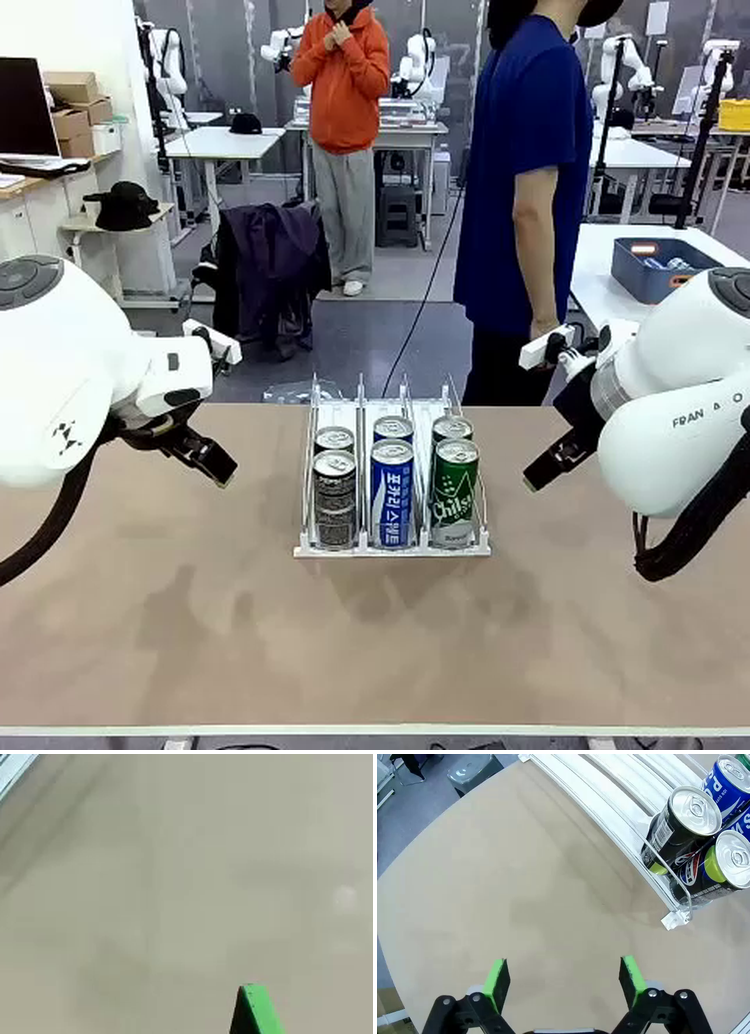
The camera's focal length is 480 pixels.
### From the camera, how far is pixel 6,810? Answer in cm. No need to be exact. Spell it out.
twenty-five centimetres

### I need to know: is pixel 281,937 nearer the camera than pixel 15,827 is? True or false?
false

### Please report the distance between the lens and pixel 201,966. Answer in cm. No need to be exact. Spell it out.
twenty-eight centimetres

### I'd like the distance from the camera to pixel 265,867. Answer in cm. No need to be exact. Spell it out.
thirty centimetres

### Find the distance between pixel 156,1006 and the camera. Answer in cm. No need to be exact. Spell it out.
twenty-seven centimetres

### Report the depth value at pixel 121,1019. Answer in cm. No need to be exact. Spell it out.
twenty-six centimetres

